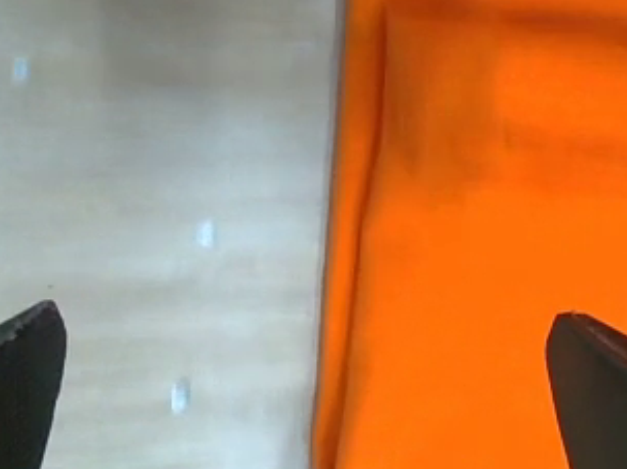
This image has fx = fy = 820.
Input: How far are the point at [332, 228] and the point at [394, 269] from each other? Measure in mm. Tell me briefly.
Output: A string stretched from the point at [332, 228] to the point at [394, 269] would measure 21 mm.
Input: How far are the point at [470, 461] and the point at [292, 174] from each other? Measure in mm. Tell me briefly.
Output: A string stretched from the point at [470, 461] to the point at [292, 174] would measure 116 mm.
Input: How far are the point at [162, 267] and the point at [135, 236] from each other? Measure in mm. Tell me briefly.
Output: A string stretched from the point at [162, 267] to the point at [135, 236] would measure 11 mm.
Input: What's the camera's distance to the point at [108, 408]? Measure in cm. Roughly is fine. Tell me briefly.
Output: The point at [108, 408] has a depth from the camera of 23 cm.
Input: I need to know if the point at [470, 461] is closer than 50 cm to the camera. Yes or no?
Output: yes
